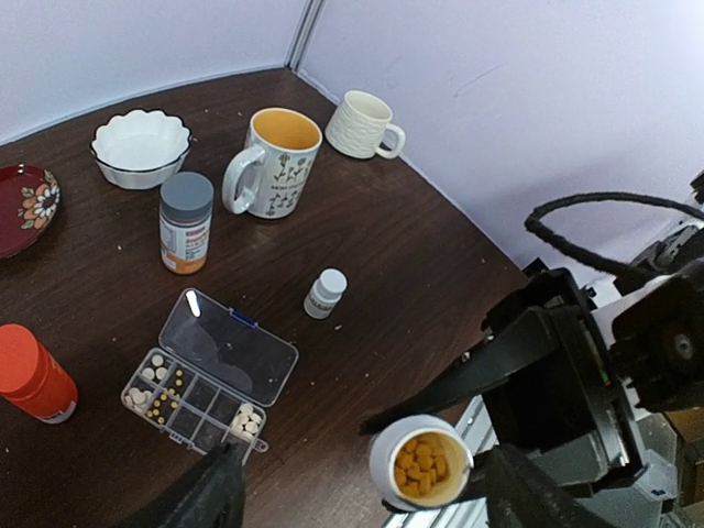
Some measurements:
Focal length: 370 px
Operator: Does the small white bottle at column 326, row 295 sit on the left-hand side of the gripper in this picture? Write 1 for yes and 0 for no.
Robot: 1
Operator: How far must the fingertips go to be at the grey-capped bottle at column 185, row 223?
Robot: 293mm
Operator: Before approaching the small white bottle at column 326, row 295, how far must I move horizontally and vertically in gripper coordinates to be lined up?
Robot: 41mm to the left, 92mm down
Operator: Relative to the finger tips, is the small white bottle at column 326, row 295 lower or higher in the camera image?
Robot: higher
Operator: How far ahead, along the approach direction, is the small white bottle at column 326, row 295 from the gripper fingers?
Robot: 280mm
